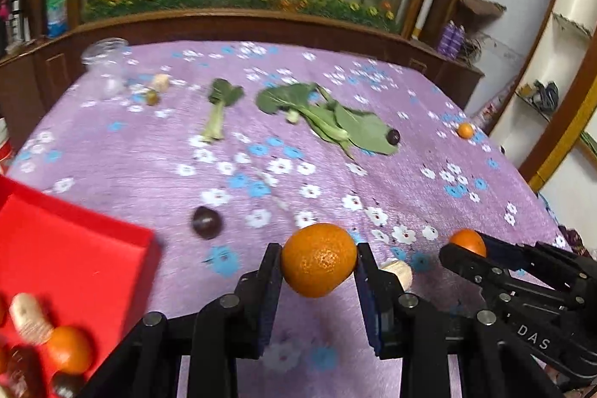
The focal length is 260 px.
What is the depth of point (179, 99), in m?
0.337
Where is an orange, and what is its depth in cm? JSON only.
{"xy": [318, 257], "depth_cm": 10.3}
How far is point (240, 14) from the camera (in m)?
0.969
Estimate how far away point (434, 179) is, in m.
0.339
